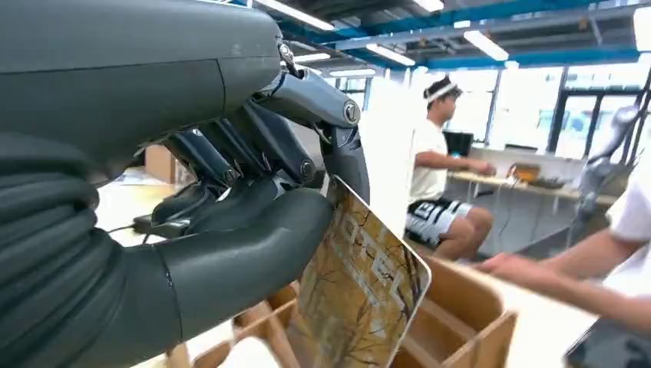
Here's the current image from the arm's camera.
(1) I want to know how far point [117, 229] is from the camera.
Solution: I'd say 560 mm.
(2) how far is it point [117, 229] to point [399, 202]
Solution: My estimate is 502 mm.
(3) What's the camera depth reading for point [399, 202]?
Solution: Approximately 618 mm.
